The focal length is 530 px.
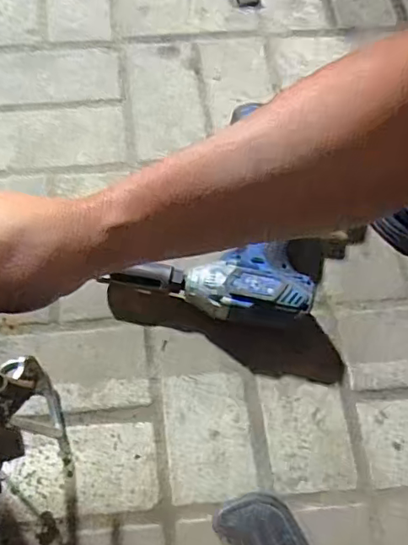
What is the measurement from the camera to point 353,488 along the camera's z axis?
0.528m

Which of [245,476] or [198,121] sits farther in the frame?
[198,121]

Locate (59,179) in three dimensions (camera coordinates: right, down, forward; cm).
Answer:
(-17.6, -11.1, 63.3)

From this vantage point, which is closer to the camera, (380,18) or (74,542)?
(74,542)

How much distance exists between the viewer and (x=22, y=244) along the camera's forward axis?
245mm

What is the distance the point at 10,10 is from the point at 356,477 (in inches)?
28.16

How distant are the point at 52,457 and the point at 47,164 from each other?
346 millimetres

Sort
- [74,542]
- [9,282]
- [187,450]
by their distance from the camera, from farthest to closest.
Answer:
[187,450]
[74,542]
[9,282]

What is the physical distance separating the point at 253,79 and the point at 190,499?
53.0 cm

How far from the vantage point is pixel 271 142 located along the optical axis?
0.294 m

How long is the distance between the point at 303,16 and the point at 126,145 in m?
0.322

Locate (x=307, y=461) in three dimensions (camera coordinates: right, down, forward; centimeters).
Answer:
(10.1, 19.0, 53.2)

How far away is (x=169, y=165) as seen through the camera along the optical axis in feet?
0.918

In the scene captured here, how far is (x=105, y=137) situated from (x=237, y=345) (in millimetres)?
306

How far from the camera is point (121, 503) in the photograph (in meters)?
0.491

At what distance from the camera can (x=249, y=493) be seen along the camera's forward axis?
0.503 m

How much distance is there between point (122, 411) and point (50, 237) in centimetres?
31.9

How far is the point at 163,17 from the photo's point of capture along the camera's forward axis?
29.47 inches

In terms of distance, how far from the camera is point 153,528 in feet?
1.590

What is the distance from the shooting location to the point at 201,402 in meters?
0.541

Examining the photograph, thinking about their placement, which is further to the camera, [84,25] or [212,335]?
[84,25]

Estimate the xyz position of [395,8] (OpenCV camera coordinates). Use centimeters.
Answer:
(26.0, -36.5, 81.8)

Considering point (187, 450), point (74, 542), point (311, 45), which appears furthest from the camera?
point (311, 45)
